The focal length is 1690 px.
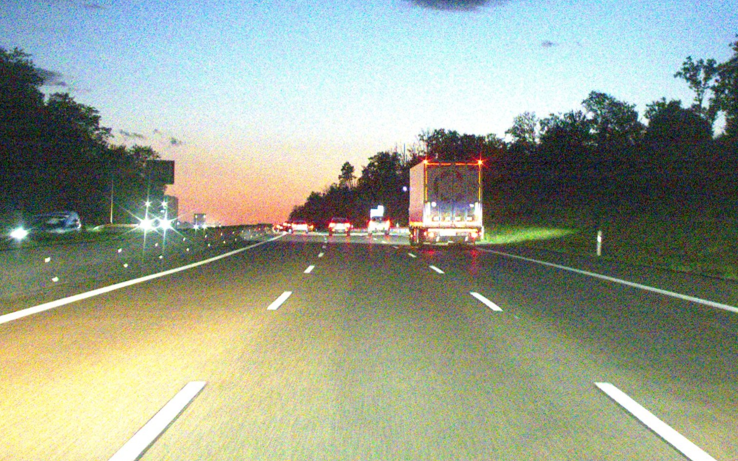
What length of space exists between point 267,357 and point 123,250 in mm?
27109

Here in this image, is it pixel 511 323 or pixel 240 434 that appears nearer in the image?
pixel 240 434

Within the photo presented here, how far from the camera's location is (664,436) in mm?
10921

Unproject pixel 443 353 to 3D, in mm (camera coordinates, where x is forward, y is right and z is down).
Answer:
(16942, 751, 1226)

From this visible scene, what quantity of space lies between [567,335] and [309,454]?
915 cm

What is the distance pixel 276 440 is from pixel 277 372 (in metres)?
4.37

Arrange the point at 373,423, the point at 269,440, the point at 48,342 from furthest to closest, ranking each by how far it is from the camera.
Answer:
the point at 48,342, the point at 373,423, the point at 269,440

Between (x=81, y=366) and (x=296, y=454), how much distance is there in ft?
19.2

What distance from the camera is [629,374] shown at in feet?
48.4

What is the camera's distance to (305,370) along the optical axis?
1513 cm

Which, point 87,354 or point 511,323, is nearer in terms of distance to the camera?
point 87,354

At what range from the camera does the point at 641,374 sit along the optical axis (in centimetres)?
1485

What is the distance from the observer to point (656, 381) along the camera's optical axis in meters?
14.3

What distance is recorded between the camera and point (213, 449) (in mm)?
10303

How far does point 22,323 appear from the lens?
21203mm

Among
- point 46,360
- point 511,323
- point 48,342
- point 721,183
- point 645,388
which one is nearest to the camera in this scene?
point 645,388

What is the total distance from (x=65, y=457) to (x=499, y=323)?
1173 centimetres

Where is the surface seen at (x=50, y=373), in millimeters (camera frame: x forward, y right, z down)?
(14999, -2810, 1255)

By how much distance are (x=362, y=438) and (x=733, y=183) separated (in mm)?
64348

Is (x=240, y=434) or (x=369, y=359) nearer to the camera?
(x=240, y=434)

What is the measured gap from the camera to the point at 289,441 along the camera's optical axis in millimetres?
10664

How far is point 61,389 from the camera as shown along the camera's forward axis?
1360cm

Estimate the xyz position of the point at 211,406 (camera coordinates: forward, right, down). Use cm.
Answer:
(1251, -116, 129)
